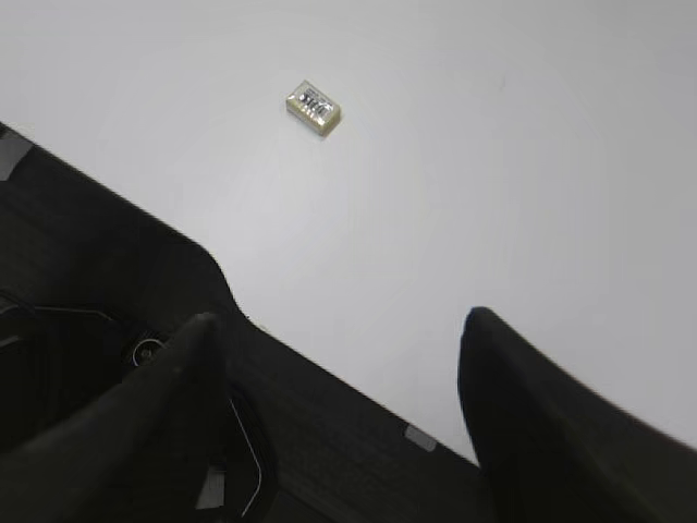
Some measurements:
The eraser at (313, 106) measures 22 millimeters across.
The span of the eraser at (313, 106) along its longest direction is 35 millimeters.
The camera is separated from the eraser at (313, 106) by 351 millimeters.
